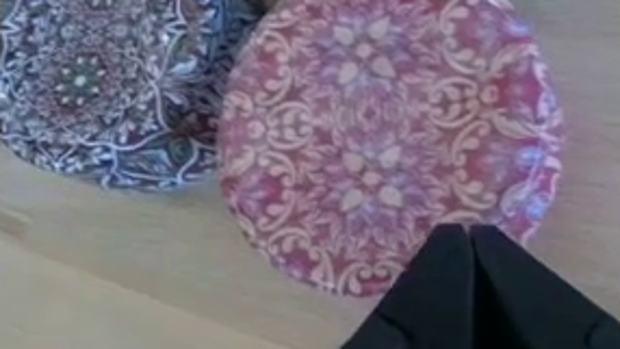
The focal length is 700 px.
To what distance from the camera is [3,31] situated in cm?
16.6

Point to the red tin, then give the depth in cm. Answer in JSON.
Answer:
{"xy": [382, 122], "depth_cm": 11.7}

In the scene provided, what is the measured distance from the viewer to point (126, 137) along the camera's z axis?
14.4 cm

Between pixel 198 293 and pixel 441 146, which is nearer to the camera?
pixel 441 146

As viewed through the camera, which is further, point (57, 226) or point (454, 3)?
point (57, 226)

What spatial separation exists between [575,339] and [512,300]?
11mm

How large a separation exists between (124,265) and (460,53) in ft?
0.959

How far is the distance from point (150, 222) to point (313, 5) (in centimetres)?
26.1

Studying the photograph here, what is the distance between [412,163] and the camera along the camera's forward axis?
0.114 meters

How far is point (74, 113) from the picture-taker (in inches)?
5.94

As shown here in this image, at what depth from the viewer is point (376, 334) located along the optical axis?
0.234ft

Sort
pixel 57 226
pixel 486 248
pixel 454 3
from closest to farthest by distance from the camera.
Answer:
pixel 486 248 < pixel 454 3 < pixel 57 226

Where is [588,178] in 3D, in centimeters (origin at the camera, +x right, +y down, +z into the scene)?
(5.6, 0.1, 13.7)

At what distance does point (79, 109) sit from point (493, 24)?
0.283 feet

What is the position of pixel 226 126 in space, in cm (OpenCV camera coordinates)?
(-1.5, -0.9, 13.1)

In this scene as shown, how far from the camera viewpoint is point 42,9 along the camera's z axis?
6.42 inches

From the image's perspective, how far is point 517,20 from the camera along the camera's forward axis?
0.368 feet

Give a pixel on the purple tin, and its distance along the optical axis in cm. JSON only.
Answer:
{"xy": [111, 42], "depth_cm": 15.2}

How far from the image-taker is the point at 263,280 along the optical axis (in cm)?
33.5
